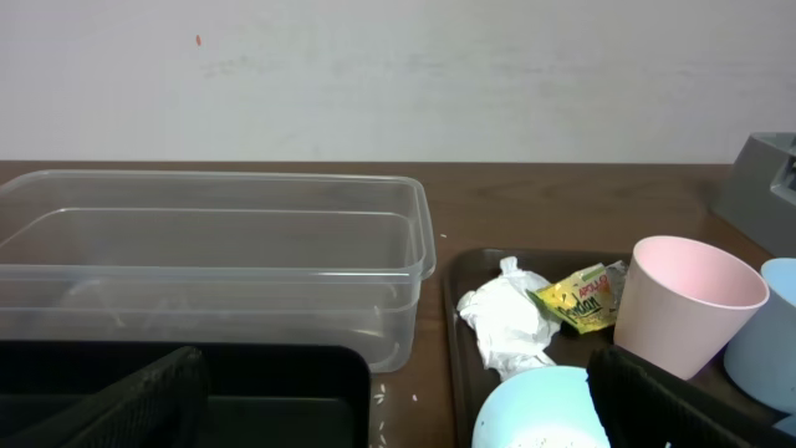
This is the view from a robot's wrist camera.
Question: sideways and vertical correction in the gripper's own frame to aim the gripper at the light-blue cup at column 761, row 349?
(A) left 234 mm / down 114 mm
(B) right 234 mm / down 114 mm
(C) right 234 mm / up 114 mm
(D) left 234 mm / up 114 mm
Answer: B

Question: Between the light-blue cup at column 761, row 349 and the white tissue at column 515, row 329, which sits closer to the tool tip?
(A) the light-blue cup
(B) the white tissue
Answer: B

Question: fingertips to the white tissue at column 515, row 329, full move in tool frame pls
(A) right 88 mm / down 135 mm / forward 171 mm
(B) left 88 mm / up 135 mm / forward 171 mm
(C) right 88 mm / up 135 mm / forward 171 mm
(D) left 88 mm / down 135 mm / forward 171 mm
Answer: A

